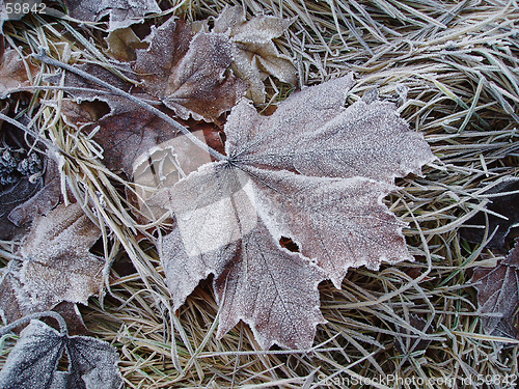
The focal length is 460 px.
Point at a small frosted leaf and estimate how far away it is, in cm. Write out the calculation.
Pixel: (190, 71)
Edges: (149, 40), (234, 105)
Span in pixels = √((234 − 149)² + (105 − 40)²) = 107 px
True span ≈ 4.6 cm
Distance = focal length × true span ÷ span in pixels = 460 × 4.6 ÷ 107 = 19.8 cm
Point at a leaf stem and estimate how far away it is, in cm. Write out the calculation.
Pixel: (132, 99)
Edges: (41, 51), (227, 159)
Span in pixels = √((227 − 41)² + (159 − 51)²) = 215 px
True span ≈ 9.1 cm
Distance = focal length × true span ÷ span in pixels = 460 × 9.1 ÷ 215 = 19.5 cm
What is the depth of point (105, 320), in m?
0.205
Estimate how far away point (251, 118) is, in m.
0.193
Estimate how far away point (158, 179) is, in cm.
20.1
